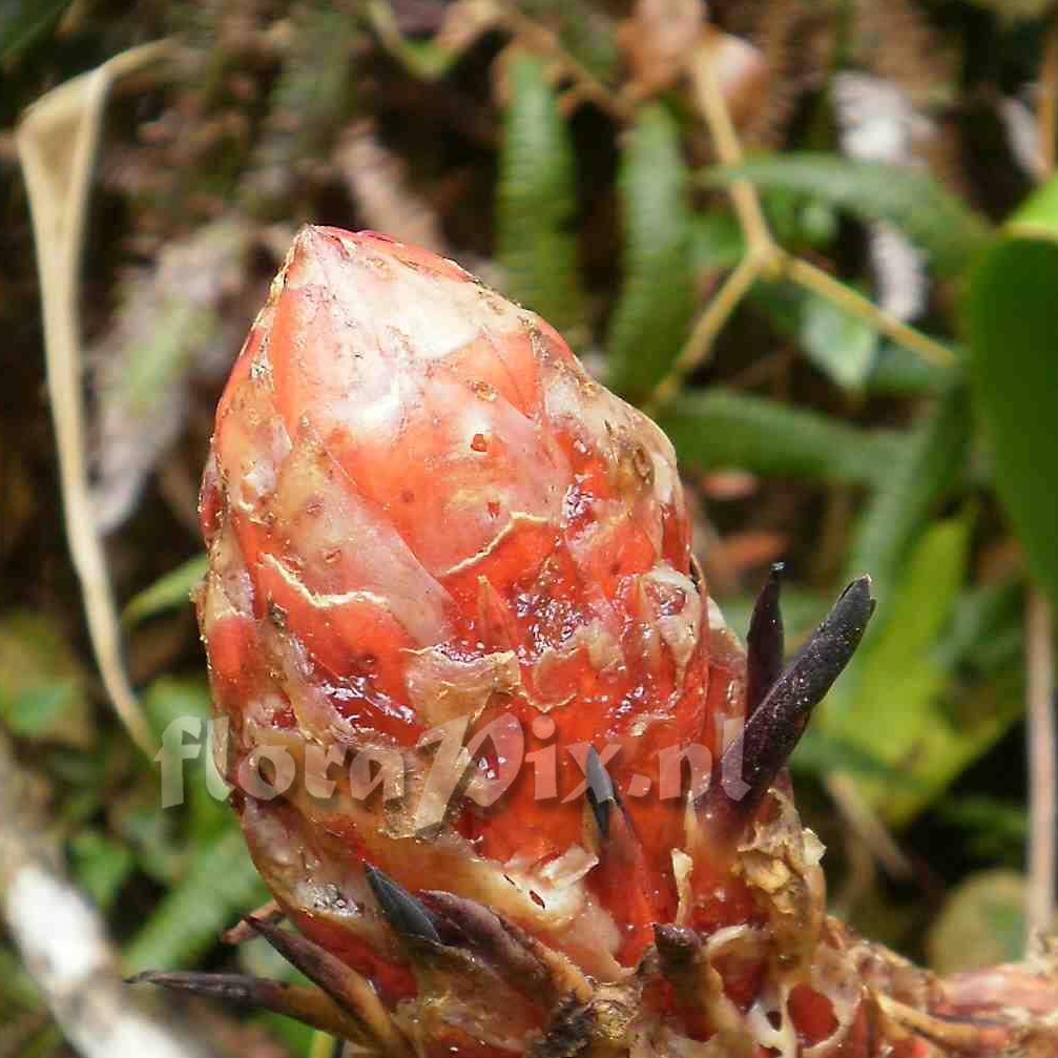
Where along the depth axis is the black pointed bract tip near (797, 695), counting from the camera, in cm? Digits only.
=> 20
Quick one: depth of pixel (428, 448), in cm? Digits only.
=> 19
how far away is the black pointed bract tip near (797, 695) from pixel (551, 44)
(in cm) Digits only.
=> 24
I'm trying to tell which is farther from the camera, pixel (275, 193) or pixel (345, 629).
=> pixel (275, 193)
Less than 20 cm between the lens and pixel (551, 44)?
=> no
